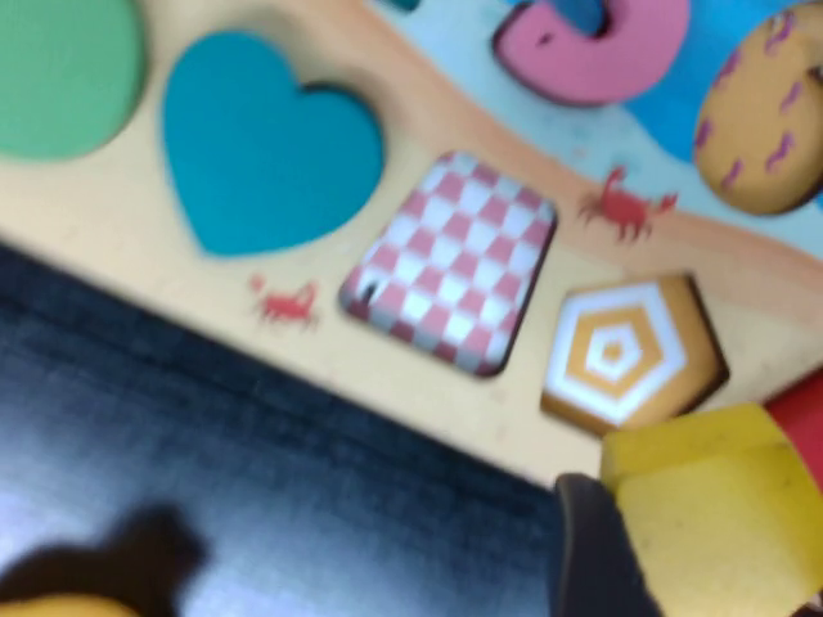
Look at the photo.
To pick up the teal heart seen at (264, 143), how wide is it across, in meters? The teal heart seen at (264, 143) measures 0.030 m across.
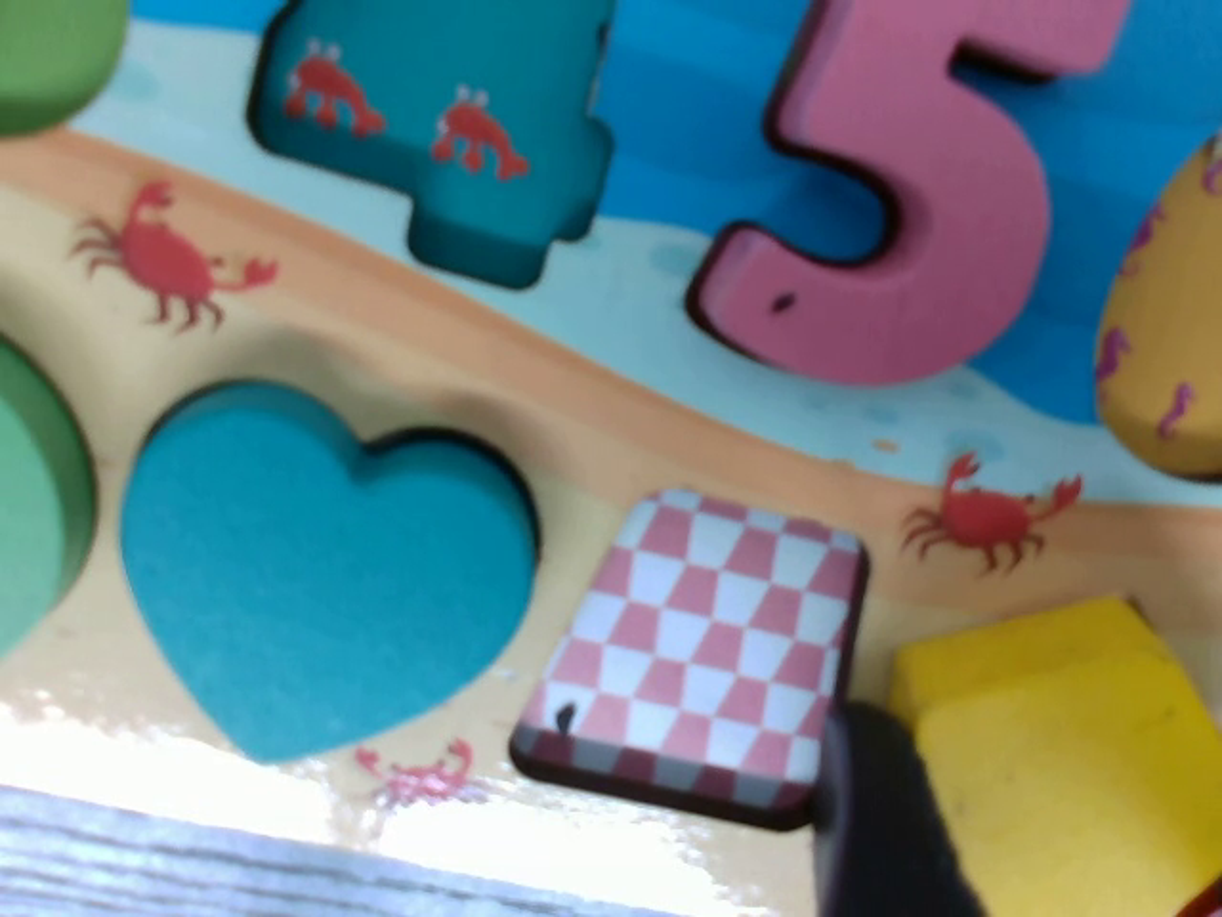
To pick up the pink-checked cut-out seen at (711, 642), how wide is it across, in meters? The pink-checked cut-out seen at (711, 642) measures 0.028 m across.
